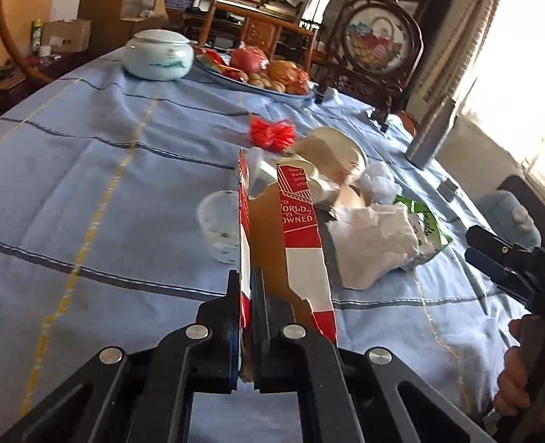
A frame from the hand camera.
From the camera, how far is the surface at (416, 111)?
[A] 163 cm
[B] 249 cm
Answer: A
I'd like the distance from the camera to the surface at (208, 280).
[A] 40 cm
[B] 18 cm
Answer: B
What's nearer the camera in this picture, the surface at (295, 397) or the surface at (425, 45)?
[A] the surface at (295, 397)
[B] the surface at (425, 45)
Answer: A
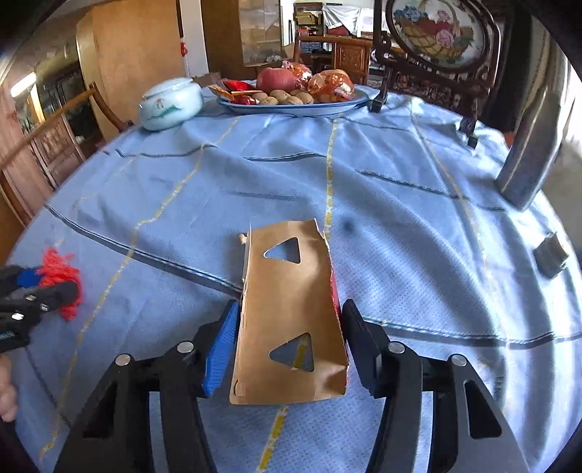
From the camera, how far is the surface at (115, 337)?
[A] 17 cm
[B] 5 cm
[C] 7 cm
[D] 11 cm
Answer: D
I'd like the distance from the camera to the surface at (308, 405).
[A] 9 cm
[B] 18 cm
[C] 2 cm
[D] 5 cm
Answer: A
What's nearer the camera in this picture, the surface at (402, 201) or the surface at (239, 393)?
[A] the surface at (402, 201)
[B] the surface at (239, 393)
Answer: B
